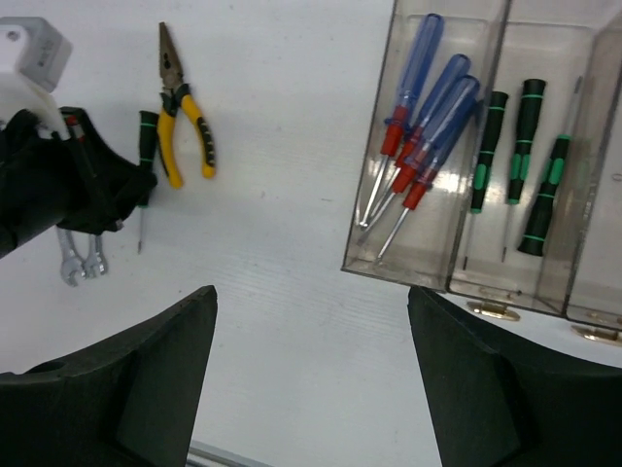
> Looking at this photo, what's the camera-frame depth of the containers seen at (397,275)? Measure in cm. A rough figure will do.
approximately 34 centimeters
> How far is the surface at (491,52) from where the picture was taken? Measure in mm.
approximately 316 millimeters
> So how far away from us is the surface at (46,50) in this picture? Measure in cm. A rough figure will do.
approximately 24 centimeters
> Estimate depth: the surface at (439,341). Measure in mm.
approximately 112 millimeters
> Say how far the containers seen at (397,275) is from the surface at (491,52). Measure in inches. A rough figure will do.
approximately 8 inches
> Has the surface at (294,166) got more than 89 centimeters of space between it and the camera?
no
